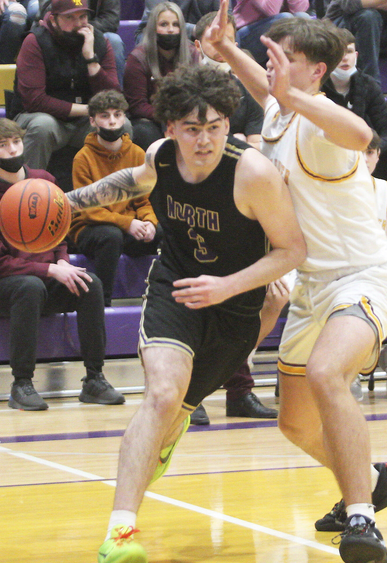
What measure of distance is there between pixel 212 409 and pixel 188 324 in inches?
226

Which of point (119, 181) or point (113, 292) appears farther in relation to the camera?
point (113, 292)

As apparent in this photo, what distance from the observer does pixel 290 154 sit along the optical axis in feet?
18.8

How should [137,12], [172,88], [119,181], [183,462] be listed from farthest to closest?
[137,12]
[183,462]
[119,181]
[172,88]

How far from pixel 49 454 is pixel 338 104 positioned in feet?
24.2

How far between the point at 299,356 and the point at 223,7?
1.39 meters

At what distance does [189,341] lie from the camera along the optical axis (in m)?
5.39

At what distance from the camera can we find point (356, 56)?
14454 millimetres

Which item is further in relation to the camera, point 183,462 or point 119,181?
point 183,462

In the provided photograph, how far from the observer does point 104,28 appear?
1519 centimetres

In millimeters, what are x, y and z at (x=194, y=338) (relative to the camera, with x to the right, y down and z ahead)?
(5, 194, 5446)

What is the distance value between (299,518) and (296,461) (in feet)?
6.15

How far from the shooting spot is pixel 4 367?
1191 centimetres

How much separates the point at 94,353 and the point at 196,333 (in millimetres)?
5911

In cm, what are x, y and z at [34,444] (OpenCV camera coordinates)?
(-87, 89, 881)

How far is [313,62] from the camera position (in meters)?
5.79

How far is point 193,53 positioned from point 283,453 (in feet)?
21.7

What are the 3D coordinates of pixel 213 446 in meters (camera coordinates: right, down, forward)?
(0.11, 0.88, 8.63)

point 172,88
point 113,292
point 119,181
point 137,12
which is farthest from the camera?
point 137,12

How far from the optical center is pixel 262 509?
614cm

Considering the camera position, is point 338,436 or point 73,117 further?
point 73,117

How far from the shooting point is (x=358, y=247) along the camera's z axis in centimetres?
563

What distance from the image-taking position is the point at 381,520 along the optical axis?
19.6 feet
